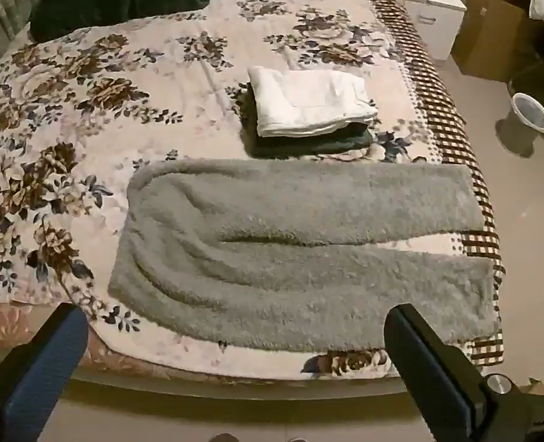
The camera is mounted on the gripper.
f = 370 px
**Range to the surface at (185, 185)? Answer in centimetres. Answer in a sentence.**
The surface at (185, 185) lies at roughly 81.7 cm from the camera.

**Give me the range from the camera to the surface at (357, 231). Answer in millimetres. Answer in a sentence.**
The z-distance from the camera to the surface at (357, 231) is 793 mm.

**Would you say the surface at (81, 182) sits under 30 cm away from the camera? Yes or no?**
no

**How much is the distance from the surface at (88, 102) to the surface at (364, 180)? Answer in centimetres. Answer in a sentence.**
The straight-line distance between the surface at (88, 102) and the surface at (364, 180) is 83.7 cm.

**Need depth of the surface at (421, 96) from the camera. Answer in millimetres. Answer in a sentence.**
From where the picture was taken, the surface at (421, 96) is about 1027 mm away.

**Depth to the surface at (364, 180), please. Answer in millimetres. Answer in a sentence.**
Measured from the camera, the surface at (364, 180) is 864 mm away.

